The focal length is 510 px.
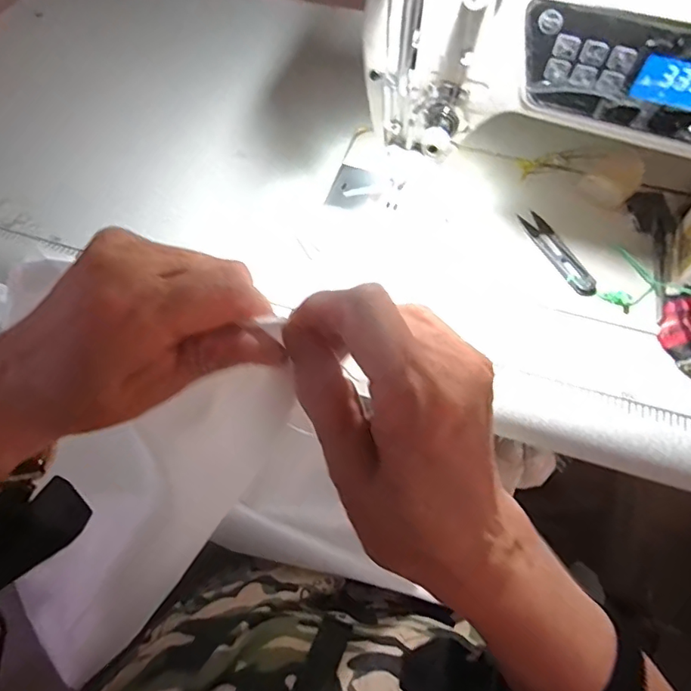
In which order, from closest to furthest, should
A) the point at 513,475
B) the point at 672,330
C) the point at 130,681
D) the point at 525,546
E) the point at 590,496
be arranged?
the point at 525,546
the point at 130,681
the point at 672,330
the point at 513,475
the point at 590,496

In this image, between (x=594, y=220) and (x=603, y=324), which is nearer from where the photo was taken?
(x=603, y=324)

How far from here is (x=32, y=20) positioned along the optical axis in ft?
2.021

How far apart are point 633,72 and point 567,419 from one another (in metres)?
0.230

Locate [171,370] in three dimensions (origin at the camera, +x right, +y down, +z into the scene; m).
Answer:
(-0.065, 0.009, 0.189)

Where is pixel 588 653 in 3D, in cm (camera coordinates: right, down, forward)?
(9.7, 12.3, 20.5)

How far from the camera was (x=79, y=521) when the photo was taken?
0.887 feet

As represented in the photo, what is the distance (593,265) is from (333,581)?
35.6cm

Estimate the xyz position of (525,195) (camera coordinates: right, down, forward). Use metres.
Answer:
(0.170, -0.142, 0.484)

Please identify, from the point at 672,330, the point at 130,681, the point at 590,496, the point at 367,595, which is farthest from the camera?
the point at 590,496

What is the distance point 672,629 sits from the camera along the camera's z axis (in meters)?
0.779

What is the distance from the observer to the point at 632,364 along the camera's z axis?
1.304 ft

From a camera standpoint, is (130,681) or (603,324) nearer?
(130,681)

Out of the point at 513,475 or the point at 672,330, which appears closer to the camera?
the point at 672,330

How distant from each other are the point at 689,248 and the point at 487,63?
244mm

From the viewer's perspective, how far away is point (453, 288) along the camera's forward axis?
0.448 meters

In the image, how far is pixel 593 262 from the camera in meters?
0.444

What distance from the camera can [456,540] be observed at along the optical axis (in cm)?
18.4

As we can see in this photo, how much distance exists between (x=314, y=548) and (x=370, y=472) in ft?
0.929

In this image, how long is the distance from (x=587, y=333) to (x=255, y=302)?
0.325 metres

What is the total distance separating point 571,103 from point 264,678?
16.43 inches

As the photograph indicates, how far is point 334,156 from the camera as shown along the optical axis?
511 millimetres

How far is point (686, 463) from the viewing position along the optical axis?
1.199 ft
